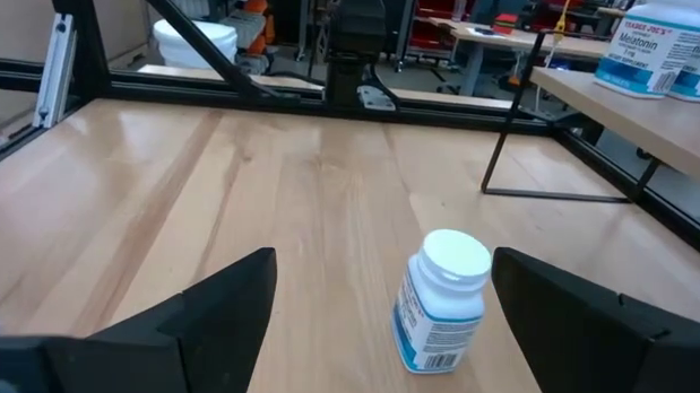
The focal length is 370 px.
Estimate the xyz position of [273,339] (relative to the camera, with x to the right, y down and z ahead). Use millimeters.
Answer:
(-50, 92, 235)

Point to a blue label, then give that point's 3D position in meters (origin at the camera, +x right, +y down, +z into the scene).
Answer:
[444,335], at (0.053, 0.079, 0.205)

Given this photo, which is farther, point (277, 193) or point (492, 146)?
point (492, 146)

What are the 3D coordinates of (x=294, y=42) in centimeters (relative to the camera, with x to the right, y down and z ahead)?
(-57.0, -158.5, 373.9)

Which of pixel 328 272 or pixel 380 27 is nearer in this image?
pixel 328 272

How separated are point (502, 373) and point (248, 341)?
0.691 feet

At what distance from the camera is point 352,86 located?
21.65 inches

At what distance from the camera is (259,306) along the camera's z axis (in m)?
0.090

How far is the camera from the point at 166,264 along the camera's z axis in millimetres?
275

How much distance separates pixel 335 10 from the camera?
1.572 feet

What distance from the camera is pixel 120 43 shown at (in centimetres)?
272.6

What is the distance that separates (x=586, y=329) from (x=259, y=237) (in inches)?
10.79

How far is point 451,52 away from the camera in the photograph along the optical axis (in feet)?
11.450

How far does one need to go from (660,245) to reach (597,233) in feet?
0.211

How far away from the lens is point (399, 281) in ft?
0.959

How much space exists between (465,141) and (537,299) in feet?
1.621

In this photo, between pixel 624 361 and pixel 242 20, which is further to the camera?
pixel 242 20

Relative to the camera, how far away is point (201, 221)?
32.3 centimetres
